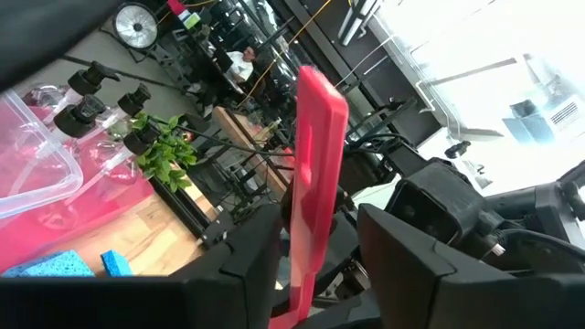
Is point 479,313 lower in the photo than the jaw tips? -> Yes.
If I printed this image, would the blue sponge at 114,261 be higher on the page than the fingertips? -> No.
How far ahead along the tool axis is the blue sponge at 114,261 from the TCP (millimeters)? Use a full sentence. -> Along where the gripper points, the separation between its tips and the blue sponge at 114,261 is 223 millimeters.
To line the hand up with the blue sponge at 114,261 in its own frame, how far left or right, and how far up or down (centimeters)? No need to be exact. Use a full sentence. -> To center the blue sponge at 114,261 on the tool axis, the gripper moves 25 centimeters left and 19 centimeters down.
